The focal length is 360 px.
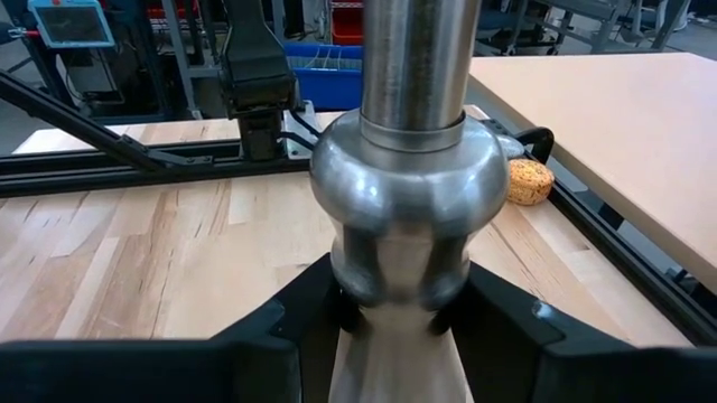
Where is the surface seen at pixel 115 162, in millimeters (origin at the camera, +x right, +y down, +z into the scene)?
(-326, -54, 478)

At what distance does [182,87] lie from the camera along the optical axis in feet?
7.777

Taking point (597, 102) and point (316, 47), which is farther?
point (316, 47)

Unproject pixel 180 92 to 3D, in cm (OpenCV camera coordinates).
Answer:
(-116.8, -72.4, 234.1)

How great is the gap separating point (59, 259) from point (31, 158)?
200 millimetres

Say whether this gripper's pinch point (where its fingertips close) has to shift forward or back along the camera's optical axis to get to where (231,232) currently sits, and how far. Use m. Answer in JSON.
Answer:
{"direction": "forward", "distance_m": 0.294}

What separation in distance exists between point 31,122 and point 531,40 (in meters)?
4.224

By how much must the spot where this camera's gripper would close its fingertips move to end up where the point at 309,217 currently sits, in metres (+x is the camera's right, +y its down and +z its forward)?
(-0.071, -0.002, 0.319)

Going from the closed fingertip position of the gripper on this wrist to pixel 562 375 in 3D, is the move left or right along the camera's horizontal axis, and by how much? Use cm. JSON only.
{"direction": "right", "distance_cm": 1.9}

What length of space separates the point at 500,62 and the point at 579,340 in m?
0.949

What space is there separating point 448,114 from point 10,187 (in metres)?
0.575

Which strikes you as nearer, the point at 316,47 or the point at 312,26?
the point at 316,47

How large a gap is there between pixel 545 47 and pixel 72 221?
14.028 feet

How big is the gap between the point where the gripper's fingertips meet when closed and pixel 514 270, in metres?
0.307

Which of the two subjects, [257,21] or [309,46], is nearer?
[257,21]

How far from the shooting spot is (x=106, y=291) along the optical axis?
33.7 centimetres

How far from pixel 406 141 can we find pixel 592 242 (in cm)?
43.3

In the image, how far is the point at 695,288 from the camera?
14.90 inches

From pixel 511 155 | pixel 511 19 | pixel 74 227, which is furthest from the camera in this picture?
pixel 511 19

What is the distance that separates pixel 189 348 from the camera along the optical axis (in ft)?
0.112

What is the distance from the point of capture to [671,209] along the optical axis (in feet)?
1.436

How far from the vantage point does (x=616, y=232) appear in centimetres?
40.0

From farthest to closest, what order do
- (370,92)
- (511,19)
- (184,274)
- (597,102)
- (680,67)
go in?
(511,19)
(680,67)
(597,102)
(184,274)
(370,92)

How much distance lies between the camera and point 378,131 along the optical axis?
0.063 metres

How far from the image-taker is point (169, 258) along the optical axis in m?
0.371

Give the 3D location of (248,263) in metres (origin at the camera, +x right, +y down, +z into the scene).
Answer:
(-0.115, 0.061, 0.369)

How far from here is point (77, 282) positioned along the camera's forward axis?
1.128 feet
